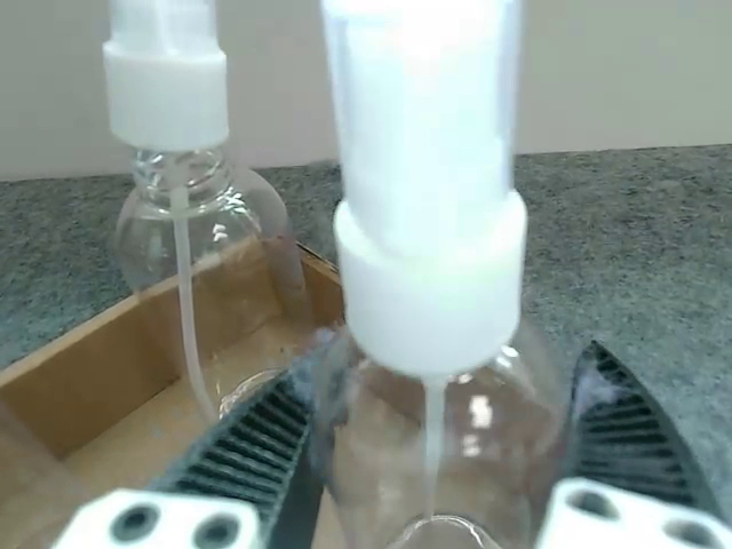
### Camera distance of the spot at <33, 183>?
It's 33.9 cm away.

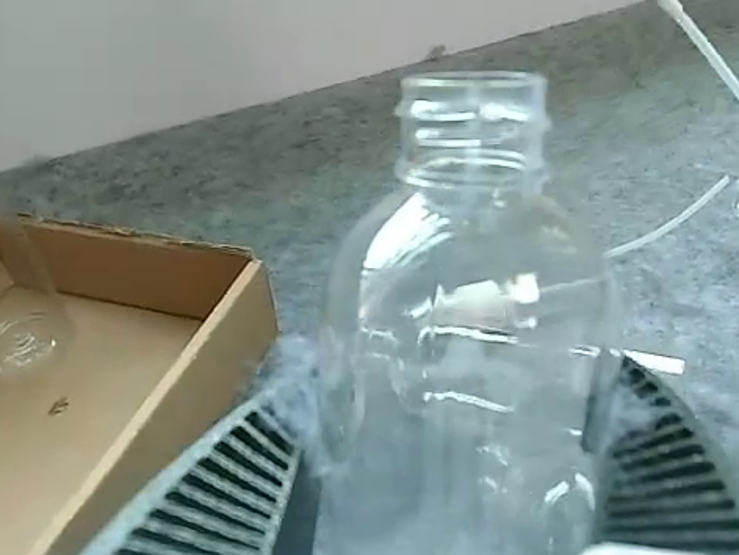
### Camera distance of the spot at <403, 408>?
It's 10.9 cm away.

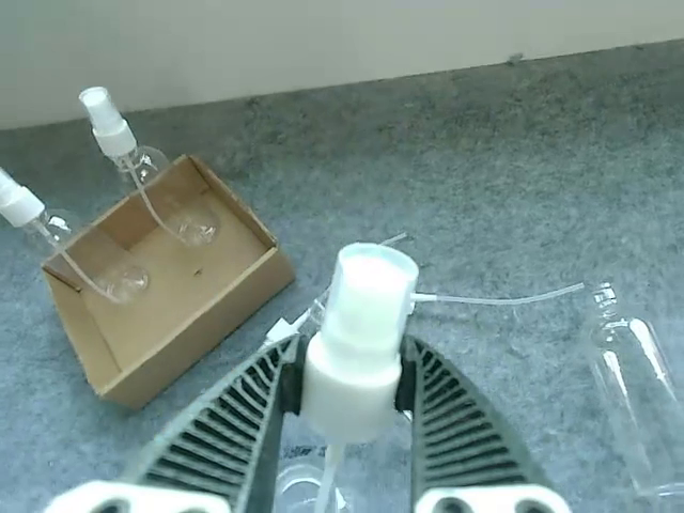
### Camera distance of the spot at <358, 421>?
It's 11.7 cm away.

